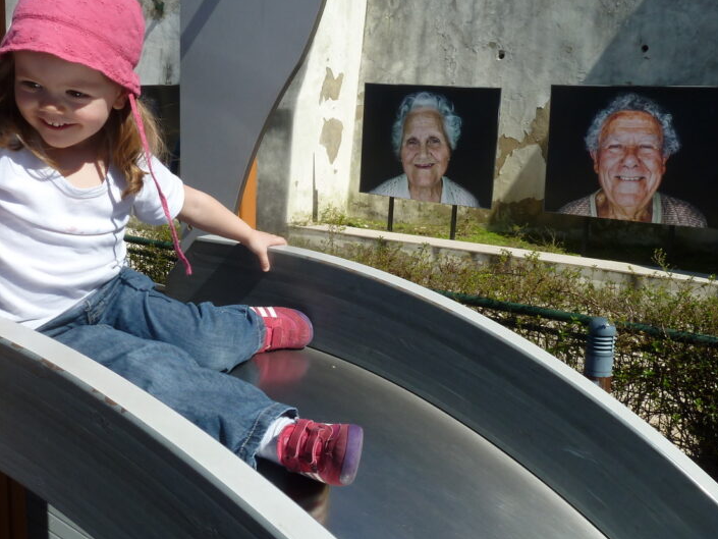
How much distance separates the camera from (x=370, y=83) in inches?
337

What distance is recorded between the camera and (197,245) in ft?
6.87

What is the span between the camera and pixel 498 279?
4.60 meters

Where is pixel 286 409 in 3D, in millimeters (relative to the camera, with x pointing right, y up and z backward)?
(-126, -243, -1375)

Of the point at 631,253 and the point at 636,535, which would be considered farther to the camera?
the point at 631,253

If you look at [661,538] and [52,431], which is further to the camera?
[661,538]

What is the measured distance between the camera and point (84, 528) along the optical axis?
1.08 m

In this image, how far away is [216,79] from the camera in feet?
6.97

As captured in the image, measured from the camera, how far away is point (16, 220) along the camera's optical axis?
4.90 ft

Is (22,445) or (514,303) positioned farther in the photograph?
(514,303)

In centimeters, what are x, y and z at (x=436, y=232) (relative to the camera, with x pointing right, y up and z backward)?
(82, 39, -835)

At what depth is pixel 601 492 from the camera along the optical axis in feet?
5.06

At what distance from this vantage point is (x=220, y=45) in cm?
210

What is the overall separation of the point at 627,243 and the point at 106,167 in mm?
6713

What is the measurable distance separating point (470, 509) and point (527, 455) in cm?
26

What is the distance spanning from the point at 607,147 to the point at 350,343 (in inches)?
237

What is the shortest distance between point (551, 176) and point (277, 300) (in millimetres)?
6032

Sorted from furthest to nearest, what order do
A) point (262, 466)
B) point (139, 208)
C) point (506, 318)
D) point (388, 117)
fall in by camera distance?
point (388, 117) → point (506, 318) → point (139, 208) → point (262, 466)

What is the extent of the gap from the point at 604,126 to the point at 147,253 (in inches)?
173

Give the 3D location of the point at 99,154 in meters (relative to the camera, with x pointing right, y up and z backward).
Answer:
(-0.55, 0.24, -1.64)

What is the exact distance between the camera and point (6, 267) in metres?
1.48

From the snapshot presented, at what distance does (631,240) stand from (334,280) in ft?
20.7

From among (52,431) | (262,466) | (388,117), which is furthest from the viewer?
(388,117)
